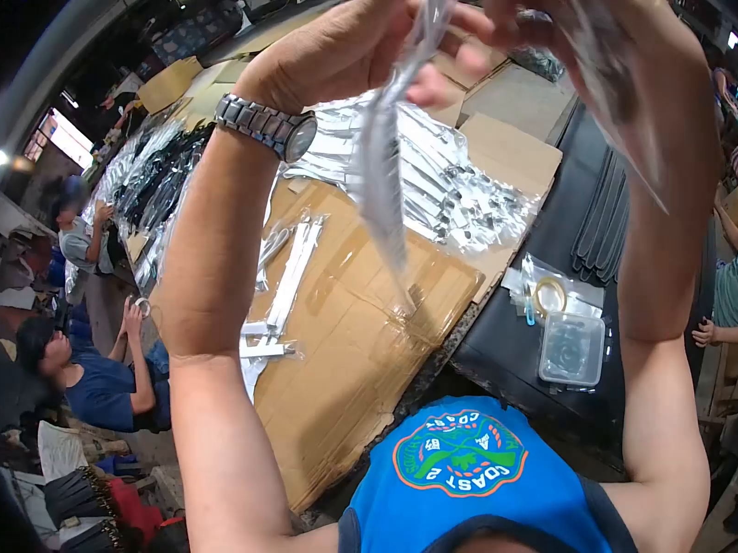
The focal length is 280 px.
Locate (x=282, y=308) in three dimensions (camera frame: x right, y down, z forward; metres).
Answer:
(-0.229, 0.083, 0.721)

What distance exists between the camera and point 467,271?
2.088ft

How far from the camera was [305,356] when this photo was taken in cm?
65.6

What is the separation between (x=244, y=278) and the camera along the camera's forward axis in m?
0.22

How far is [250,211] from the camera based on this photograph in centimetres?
18.8

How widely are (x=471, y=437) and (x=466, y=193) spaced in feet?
1.87

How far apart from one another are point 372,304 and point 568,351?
1.591ft

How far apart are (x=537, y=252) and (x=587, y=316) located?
0.22 meters

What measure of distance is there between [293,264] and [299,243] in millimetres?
63

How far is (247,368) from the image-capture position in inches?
26.44

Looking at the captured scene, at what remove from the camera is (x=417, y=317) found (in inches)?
24.81

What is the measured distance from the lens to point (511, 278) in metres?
0.64

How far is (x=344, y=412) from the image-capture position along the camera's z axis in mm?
592

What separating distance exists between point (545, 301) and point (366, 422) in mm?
523

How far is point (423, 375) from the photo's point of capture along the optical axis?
60.2 cm

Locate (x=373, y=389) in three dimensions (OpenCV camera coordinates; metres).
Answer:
(0.007, 0.249, 0.594)

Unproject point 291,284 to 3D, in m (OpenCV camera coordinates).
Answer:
(-0.206, 0.021, 0.736)
